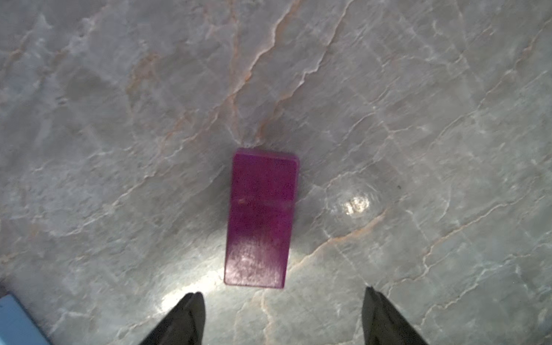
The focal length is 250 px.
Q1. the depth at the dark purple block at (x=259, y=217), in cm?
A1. Looks like 11 centimetres.

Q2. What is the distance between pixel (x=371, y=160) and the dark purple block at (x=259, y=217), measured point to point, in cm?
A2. Roughly 6 centimetres.

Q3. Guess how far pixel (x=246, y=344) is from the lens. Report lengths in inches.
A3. About 6 inches.

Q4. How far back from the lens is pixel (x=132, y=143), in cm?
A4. Looks like 12 centimetres.

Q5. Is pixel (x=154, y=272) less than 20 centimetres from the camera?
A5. yes

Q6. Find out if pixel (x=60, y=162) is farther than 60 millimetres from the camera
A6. yes

